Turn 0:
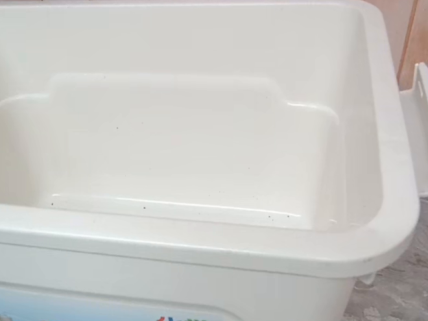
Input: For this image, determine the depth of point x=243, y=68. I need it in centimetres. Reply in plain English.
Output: Somewhere near 35.3cm.
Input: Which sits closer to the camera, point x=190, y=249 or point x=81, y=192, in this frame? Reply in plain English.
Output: Pretty sure it's point x=190, y=249.
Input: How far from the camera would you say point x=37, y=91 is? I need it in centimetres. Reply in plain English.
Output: Its depth is about 39.5cm.
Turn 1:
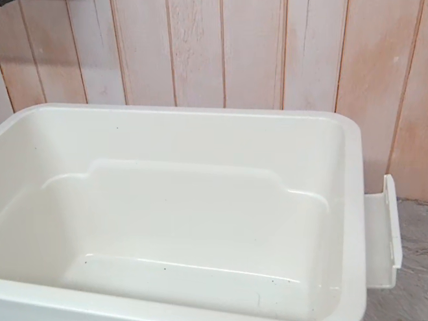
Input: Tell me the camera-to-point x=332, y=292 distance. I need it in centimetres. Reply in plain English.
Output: Depth: 24.7cm.
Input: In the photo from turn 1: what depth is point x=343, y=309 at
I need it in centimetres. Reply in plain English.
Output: That's 20.9cm.
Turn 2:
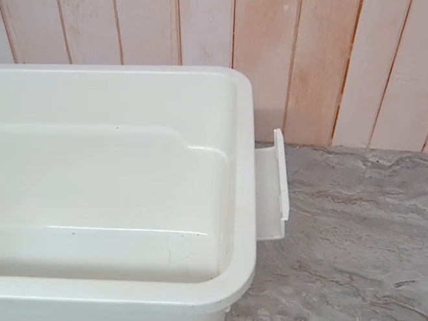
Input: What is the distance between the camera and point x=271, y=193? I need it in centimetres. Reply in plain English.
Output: 30.8cm from the camera.
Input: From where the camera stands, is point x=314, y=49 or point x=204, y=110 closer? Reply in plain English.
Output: It looks like point x=204, y=110 is nearer.
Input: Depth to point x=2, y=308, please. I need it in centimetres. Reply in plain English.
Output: Approximately 23.5cm.
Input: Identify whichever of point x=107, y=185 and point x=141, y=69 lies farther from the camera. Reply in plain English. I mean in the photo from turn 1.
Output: Probably point x=141, y=69.
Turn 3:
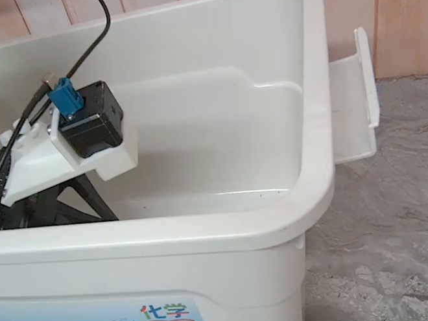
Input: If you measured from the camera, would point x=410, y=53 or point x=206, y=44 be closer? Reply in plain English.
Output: Looks like point x=206, y=44.
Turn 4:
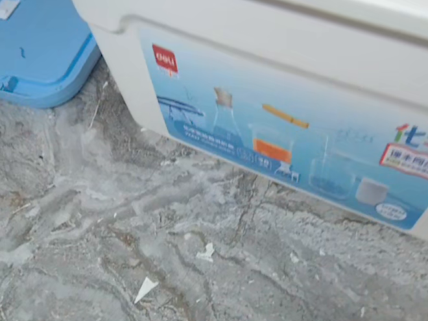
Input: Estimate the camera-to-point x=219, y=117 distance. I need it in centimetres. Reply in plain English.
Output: About 28.1cm.
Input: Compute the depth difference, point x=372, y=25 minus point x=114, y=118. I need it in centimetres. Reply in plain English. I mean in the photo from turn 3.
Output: Something like 24.1cm.
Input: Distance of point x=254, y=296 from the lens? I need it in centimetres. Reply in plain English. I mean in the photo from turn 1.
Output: It's about 43.9cm away.
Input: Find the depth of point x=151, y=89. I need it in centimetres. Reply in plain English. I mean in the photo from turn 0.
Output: 37.5cm from the camera.
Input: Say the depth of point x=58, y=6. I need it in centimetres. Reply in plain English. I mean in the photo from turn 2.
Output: Its depth is about 55.6cm.
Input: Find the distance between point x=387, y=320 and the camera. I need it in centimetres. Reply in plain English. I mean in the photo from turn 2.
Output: About 39.8cm.
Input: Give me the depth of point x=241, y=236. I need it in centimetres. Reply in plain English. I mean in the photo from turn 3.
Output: Close to 16.4cm.
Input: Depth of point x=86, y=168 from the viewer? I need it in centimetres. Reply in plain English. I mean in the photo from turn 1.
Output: It's about 46.1cm away.
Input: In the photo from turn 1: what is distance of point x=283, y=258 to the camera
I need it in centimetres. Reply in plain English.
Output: Approximately 44.5cm.
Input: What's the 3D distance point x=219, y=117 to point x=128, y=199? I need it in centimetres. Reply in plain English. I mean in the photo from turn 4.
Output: Around 9.9cm.
